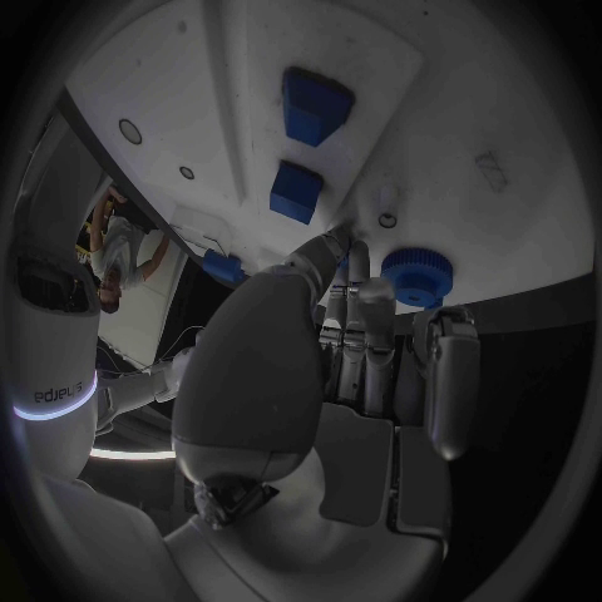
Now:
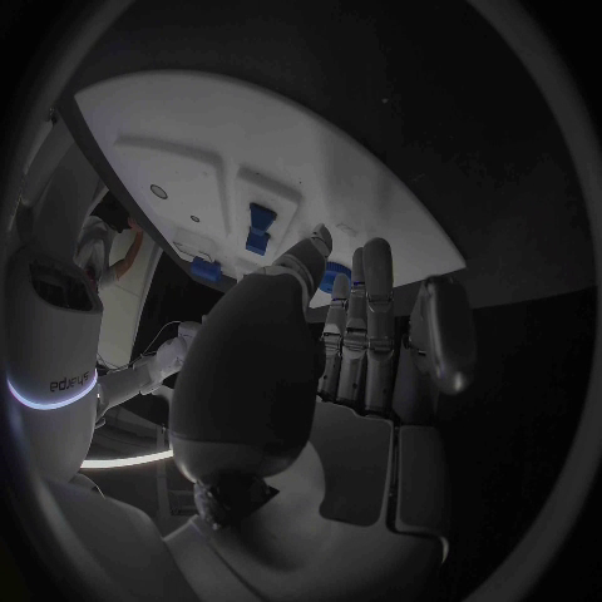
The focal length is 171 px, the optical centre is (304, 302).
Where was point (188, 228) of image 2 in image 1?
[189, 204]
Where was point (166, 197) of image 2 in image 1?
[140, 140]
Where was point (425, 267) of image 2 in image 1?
[555, 266]
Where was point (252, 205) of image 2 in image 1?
[287, 82]
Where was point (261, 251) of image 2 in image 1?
[303, 212]
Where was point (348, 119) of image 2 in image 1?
out of view
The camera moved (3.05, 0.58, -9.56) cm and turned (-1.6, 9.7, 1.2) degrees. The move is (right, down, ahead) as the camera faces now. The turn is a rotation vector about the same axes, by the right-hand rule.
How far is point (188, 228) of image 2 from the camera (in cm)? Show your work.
Match in image 1: (189, 204)
Lens distortion: too large to triangulate
Depth ≈ 21.4 cm
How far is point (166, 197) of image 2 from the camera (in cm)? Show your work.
Match in image 1: (140, 140)
Lens distortion: too large to triangulate
Depth ≈ 13.6 cm
